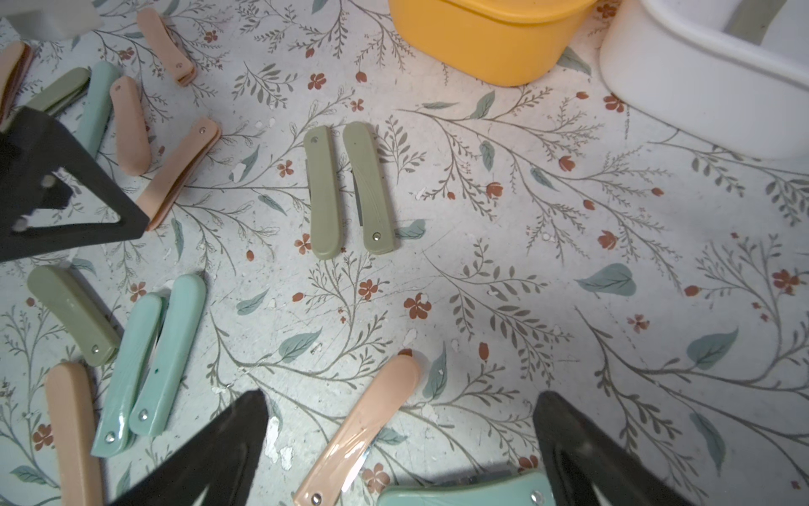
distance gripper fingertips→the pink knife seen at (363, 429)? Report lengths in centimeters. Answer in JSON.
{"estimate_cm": 9.3}
